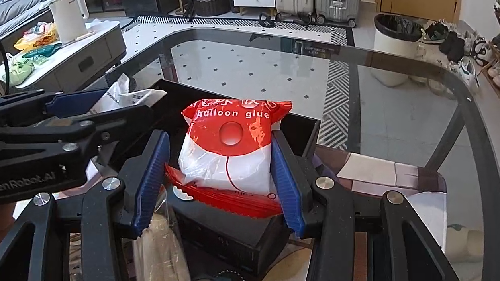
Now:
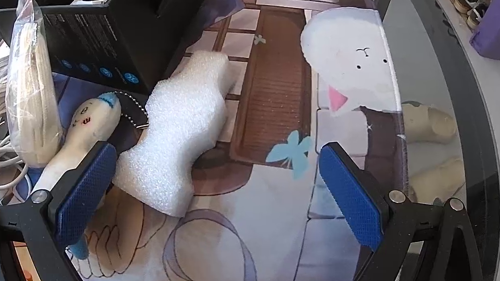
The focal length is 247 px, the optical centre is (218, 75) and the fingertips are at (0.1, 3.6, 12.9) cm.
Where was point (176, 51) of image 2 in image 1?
[282, 234]
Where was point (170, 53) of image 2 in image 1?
[277, 236]
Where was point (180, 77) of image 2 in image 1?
out of view
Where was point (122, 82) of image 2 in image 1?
[236, 267]
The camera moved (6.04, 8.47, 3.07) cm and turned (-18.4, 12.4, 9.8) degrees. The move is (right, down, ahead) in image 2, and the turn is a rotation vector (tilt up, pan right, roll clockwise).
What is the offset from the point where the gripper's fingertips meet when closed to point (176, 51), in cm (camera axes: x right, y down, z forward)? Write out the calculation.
Same point in image 1: (282, 234)
Lens distortion: too large to triangulate
Depth ≈ 18.1 cm
Right of the camera = (x − centre x) × depth ÷ focal length = (176 − 218) × 18.1 ÷ 247 = -3.1 cm
Down from the camera = (y − centre y) × depth ÷ focal length = (51 − 75) × 18.1 ÷ 247 = -1.8 cm
From the fingertips = (right, down, depth) − fingertips = (-3.1, -1.8, 18.1) − (0.1, 3.6, 12.9) = (-3.2, -5.4, 5.2) cm
Between the fingers? no
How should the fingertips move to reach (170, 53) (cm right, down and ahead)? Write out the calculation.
Same point in image 1: (277, 236)
Lens distortion: too large to triangulate
Depth ≈ 17.2 cm
Right of the camera = (x − centre x) × depth ÷ focal length = (170 − 218) × 17.2 ÷ 247 = -3.3 cm
Down from the camera = (y − centre y) × depth ÷ focal length = (53 − 75) × 17.2 ÷ 247 = -1.5 cm
From the fingertips = (right, down, depth) − fingertips = (-3.3, -1.5, 17.2) − (0.1, 3.6, 12.9) = (-3.4, -5.1, 4.3) cm
Between the fingers? no
